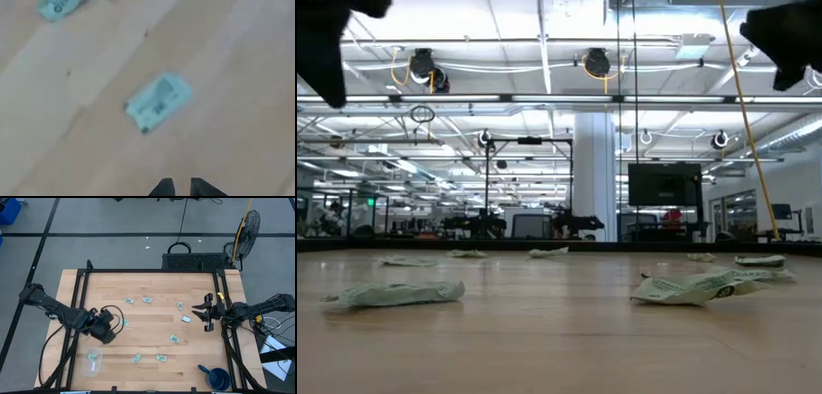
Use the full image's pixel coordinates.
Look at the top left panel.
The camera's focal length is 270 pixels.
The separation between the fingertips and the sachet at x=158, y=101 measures 154 millimetres.
